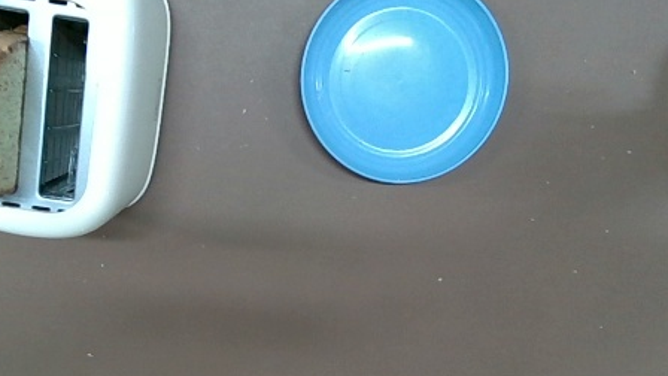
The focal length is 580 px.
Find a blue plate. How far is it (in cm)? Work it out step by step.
Position in the image: (404, 70)
Opposite edges: (329, 152), (479, 2)
Size in the image = √((479 − 329)² + (152 − 2)²) = 212 px
Physical size ≈ 19.6 cm
Distance = focal length × physical size / size in the image = 580 × 19.6 / 212 = 53.6 cm
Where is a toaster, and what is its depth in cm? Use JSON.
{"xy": [96, 15], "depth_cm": 39.6}
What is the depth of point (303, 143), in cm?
57.9
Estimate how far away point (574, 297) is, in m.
0.623
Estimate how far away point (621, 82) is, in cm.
58.2
